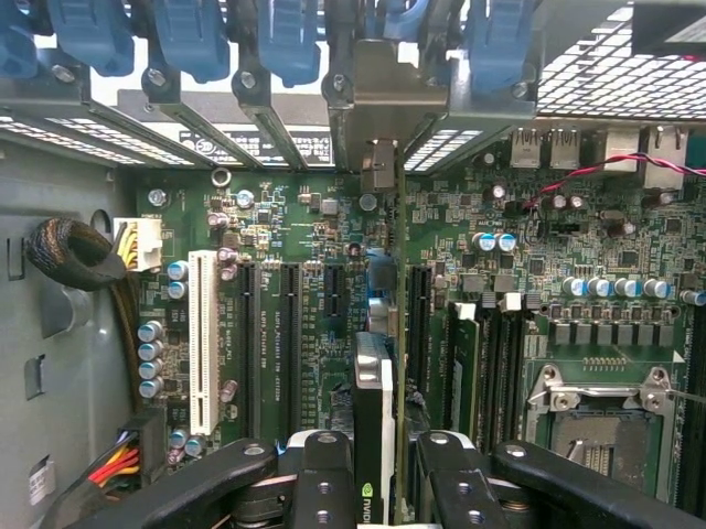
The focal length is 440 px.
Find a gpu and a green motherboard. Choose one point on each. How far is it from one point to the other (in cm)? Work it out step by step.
Gpu: at (374, 423), depth ≈ 12.3 cm
Green motherboard: at (309, 254), depth ≈ 20.9 cm
Gap in the image plane ≈ 5.8 cm
Depth gap = 20.9 - 12.3 = 8.6 cm
Total distance = √(gap in the image plane² + depth gap²) = √(5.8² + 8.6²) = 10.4 cm
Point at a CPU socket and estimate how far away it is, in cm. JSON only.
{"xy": [600, 408], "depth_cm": 21.6}
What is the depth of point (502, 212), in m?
0.208
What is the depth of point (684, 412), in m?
0.219
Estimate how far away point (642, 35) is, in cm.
7.8
